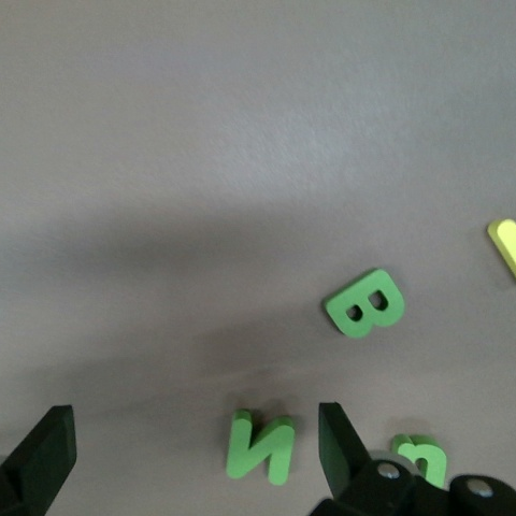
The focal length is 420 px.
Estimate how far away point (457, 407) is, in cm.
19.6
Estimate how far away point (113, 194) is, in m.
0.191
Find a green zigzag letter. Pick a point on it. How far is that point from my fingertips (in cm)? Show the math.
Where the fingertips would meet: pixel (197, 411), depth ~ 16.4 cm
Green zigzag letter: pixel (273, 445), depth ~ 19.8 cm
Ahead = object depth - fingertip depth = 19.8 - 16.4 = 3.4 cm
Right of the fingertips ~ 3.4 cm
Down from the fingertips ~ 2.9 cm
Straight-line distance = sqrt(ahead**2 + right**2 + down**2) = sqrt(3.4**2 + 3.4**2 + 2.9**2) = 5.6 cm
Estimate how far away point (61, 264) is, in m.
0.197
